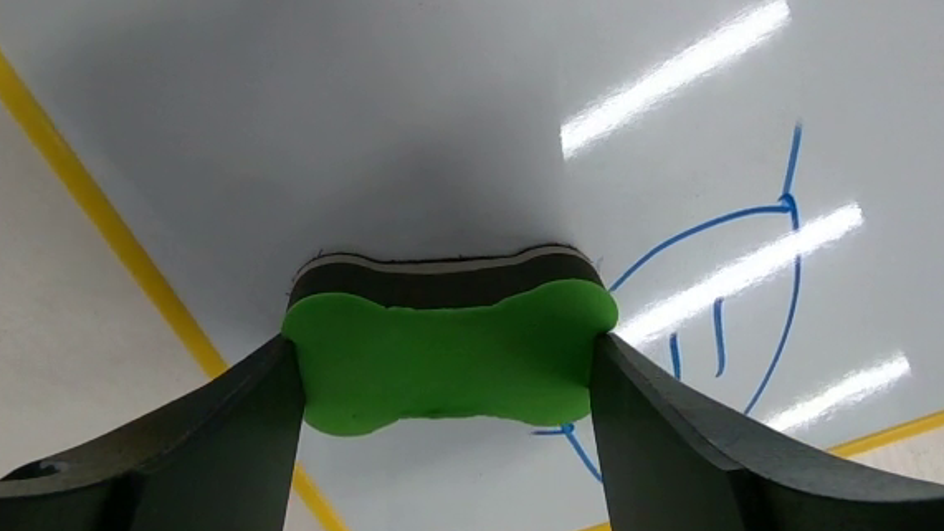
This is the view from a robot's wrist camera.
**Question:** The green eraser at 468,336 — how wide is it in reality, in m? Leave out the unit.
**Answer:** 0.035

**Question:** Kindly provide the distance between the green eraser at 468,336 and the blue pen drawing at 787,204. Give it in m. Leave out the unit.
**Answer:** 0.080

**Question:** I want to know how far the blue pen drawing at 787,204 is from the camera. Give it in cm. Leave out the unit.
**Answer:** 14.9

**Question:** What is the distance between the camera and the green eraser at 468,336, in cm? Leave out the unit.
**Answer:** 13.9

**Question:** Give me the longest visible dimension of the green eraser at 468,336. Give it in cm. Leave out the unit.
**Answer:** 6.6

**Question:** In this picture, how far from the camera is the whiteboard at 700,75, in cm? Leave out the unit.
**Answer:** 13.3

